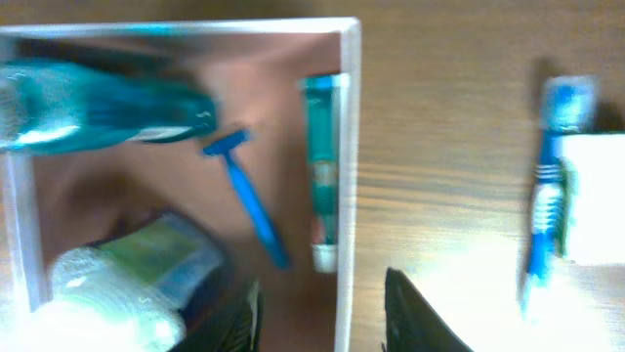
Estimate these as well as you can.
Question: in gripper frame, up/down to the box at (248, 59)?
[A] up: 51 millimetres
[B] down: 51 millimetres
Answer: [A] up: 51 millimetres

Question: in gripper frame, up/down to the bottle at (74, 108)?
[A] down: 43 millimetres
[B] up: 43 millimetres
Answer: [B] up: 43 millimetres

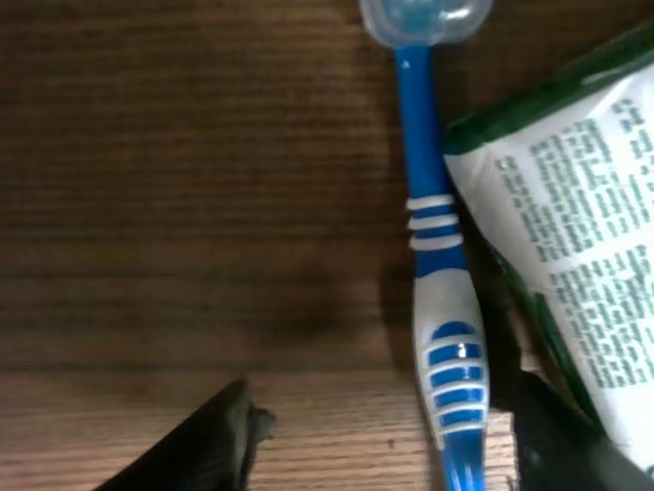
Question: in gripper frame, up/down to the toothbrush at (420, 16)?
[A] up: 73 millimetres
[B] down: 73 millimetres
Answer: [A] up: 73 millimetres

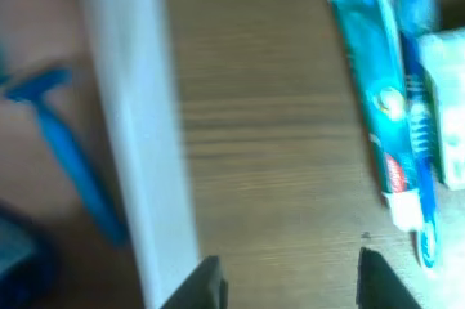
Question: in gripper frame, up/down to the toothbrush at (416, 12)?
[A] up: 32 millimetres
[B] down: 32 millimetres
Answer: [A] up: 32 millimetres

